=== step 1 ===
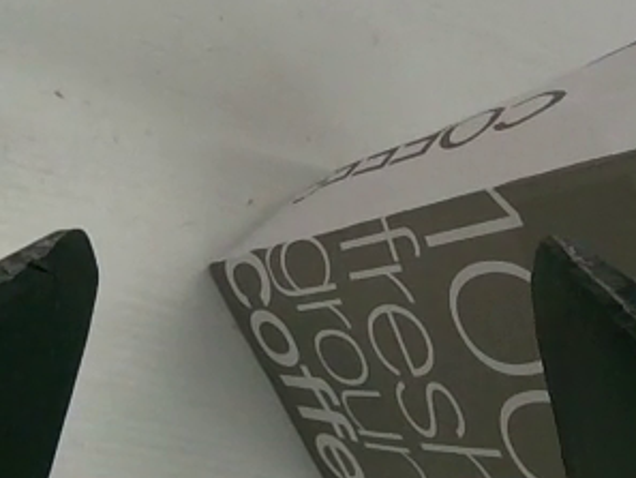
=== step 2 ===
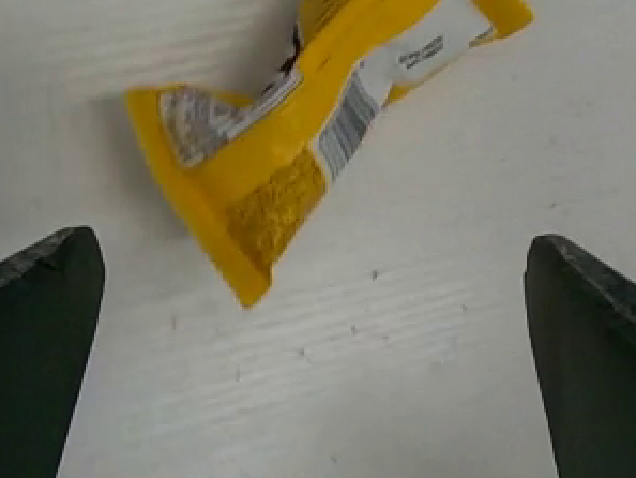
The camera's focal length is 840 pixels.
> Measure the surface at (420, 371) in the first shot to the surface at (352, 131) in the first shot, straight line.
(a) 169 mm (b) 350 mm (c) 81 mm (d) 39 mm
a
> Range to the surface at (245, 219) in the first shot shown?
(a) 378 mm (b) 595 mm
a
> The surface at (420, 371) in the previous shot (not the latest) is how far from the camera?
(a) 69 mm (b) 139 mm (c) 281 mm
c
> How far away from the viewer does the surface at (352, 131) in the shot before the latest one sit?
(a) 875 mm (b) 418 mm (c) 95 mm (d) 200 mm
b
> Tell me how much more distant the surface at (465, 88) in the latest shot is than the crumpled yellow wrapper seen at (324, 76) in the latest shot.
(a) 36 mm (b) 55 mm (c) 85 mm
b
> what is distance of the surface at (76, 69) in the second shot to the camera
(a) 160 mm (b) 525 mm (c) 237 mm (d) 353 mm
c
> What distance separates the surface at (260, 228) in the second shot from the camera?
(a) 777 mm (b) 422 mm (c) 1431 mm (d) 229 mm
d
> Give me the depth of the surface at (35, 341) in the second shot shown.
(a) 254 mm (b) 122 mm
b
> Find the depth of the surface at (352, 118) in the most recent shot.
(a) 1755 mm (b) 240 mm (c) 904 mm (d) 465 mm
b
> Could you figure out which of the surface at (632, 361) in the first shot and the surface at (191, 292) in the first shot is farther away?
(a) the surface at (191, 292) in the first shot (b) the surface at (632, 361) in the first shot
a
